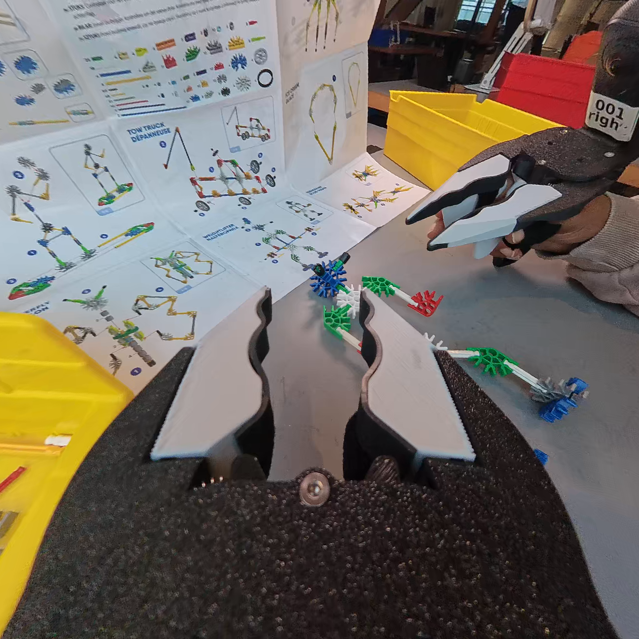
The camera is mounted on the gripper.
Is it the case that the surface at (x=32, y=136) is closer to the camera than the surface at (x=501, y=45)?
yes
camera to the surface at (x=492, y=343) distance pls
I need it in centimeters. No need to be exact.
26 cm
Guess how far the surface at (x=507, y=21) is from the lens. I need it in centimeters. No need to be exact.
291 cm
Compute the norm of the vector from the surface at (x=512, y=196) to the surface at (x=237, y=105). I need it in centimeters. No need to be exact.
30 cm
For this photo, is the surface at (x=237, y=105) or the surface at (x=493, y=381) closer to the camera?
the surface at (x=493, y=381)
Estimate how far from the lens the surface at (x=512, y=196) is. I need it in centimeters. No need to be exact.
22 cm
